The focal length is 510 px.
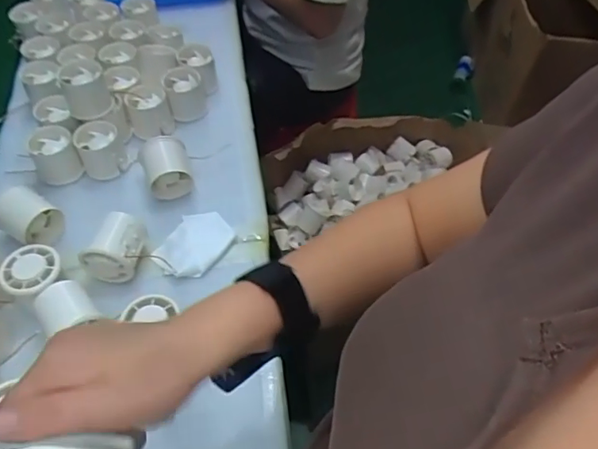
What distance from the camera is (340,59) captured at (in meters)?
1.09

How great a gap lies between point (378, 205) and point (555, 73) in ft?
5.14

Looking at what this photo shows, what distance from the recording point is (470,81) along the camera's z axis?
2.03m

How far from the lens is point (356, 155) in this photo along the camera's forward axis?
1247 mm

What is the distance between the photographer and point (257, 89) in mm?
1053

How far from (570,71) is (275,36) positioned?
1.11 metres

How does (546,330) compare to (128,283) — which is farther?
(128,283)

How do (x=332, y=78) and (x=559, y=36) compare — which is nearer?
(x=332, y=78)

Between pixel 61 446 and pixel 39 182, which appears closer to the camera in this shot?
pixel 61 446

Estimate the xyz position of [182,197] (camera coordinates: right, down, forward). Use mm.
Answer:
(-140, -33, 614)

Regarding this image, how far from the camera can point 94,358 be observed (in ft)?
0.80

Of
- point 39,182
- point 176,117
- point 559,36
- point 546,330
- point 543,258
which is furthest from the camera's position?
point 559,36

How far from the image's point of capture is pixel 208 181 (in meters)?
0.64

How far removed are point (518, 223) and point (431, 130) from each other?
113.4 centimetres

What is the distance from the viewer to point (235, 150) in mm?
679

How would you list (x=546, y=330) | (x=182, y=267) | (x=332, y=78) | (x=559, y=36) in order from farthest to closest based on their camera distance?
(x=559, y=36) → (x=332, y=78) → (x=182, y=267) → (x=546, y=330)

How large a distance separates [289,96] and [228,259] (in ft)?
2.00

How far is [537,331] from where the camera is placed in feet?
0.51

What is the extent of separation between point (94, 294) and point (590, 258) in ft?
1.58

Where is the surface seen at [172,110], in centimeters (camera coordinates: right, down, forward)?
(-16.9, -15.2, 68.3)

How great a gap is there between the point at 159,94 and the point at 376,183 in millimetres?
611

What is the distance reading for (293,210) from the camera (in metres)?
1.21

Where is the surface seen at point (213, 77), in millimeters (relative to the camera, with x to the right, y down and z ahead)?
(-123, -212, 733)
